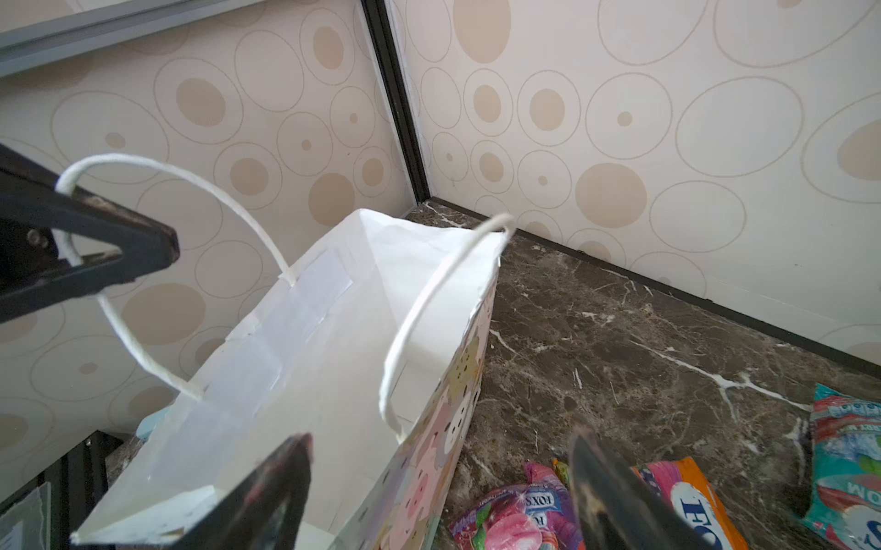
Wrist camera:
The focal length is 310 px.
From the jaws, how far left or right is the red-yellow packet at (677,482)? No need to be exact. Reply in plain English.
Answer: Estimate: 9 in to the right.
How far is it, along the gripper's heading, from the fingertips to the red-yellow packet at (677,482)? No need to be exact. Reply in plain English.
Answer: That'd be 4 in.
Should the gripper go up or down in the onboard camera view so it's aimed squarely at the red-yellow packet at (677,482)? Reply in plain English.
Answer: It's down.
